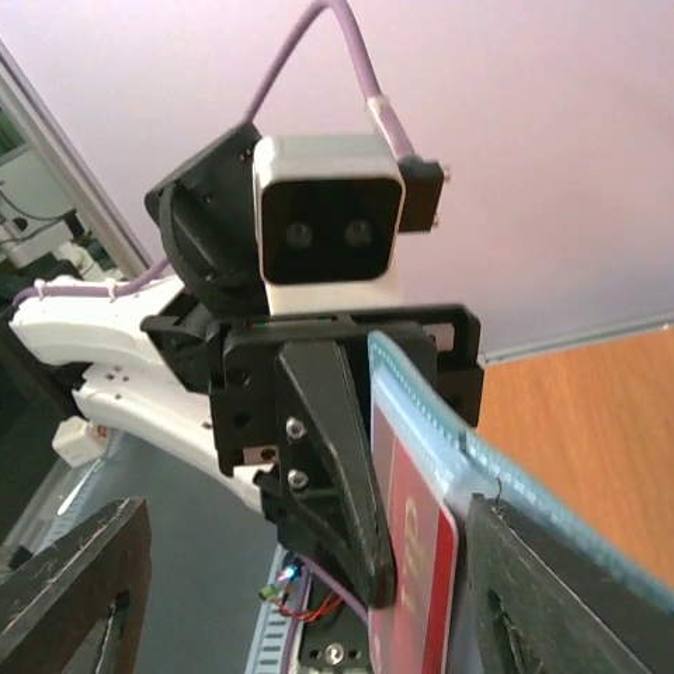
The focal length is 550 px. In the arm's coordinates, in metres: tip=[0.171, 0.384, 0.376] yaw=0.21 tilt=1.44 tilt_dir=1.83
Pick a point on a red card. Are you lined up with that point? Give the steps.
Red card: at (407, 632)
Where the gripper would land if lowered vertically: (393, 654)
Offset right in the image ≈ 0.004 m
Offset up in the image ≈ 0.003 m
Image right, in the arm's axes = (cos(yaw), sin(yaw)) = (cos(0.21), sin(0.21)) = (0.978, 0.208)
Image up, in the arm's axes = (-sin(yaw), cos(yaw)) = (-0.208, 0.978)
Move = offset right * image right + offset up * image up = 0.004 * (0.978, 0.208) + 0.003 * (-0.208, 0.978) = (0.003, 0.004) m
Target = tip + move = (0.171, 0.384) + (0.003, 0.004) = (0.174, 0.388) m
Distance to move = sqrt(0.003^2 + 0.004^2) = 0.005 m
Lined up (within 0.02 m)? 0.005 < 0.02, so yes
